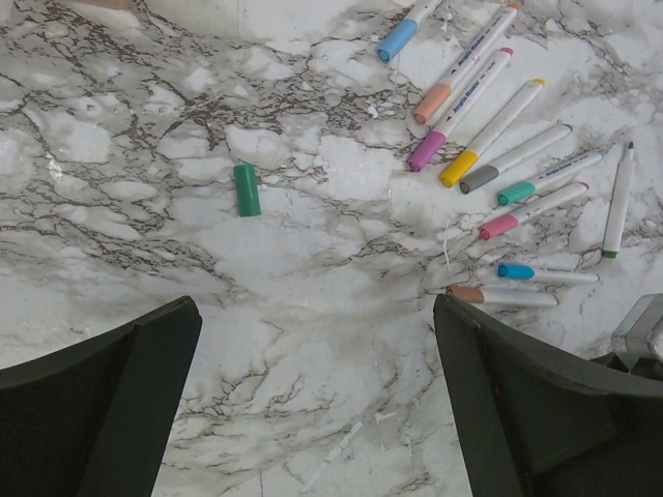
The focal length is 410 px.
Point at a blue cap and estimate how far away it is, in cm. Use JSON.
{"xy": [404, 31], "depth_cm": 26.5}
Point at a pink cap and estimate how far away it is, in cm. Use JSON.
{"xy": [505, 223], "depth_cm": 32.3}
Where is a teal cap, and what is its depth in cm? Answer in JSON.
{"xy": [521, 191], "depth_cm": 32.7}
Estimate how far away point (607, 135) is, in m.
0.377
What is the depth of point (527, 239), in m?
0.350
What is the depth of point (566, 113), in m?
0.351
